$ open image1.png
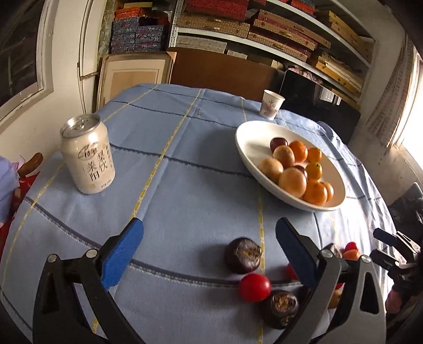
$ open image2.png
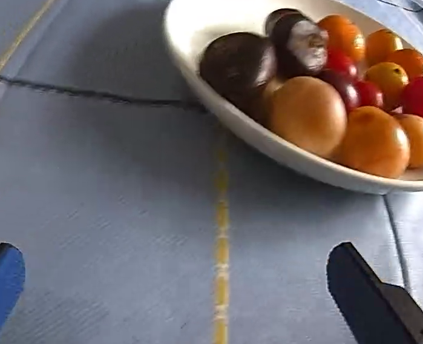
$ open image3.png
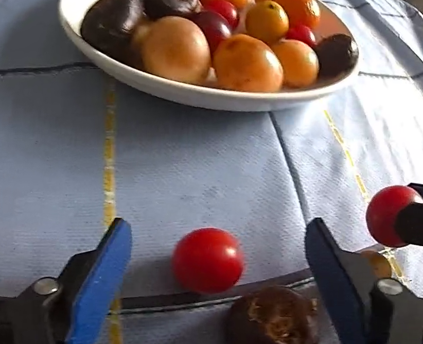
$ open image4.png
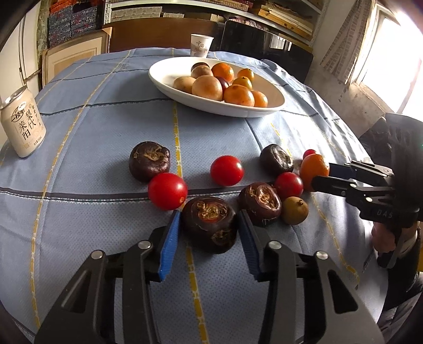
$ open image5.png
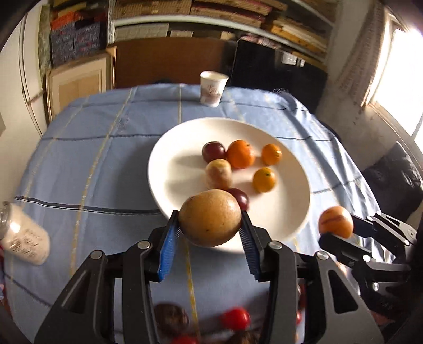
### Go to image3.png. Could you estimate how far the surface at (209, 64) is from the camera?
The surface at (209, 64) sits about 17.6 centimetres away.

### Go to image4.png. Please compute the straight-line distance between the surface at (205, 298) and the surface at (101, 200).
Roughly 11.9 centimetres.

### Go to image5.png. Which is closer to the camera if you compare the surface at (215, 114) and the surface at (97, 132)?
The surface at (97, 132).

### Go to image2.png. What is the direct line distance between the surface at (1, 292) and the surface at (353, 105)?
20.4 centimetres

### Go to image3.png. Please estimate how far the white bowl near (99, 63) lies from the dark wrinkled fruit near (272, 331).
About 16.5 centimetres apart.

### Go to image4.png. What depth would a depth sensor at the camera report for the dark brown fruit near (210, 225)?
It's roughly 10.9 centimetres from the lens.

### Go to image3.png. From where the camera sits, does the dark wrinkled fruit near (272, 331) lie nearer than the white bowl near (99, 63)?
yes

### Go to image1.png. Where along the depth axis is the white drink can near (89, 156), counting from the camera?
Its depth is about 14.0 centimetres.

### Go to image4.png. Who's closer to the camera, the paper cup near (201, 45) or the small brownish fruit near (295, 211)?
The nearer one is the small brownish fruit.

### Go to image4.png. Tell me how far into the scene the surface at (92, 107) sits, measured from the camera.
Maybe 19.5 centimetres.

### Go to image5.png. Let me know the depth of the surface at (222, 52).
That's 94.7 centimetres.

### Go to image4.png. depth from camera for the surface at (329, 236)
I'd say 14.1 centimetres.

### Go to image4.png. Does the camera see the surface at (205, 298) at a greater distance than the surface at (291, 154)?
no

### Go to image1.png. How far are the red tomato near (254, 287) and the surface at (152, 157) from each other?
Straight line: 22.6 centimetres.

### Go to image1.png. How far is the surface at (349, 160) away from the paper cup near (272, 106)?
Roughly 36.0 centimetres in a straight line.

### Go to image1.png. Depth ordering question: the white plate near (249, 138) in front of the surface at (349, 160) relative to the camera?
yes

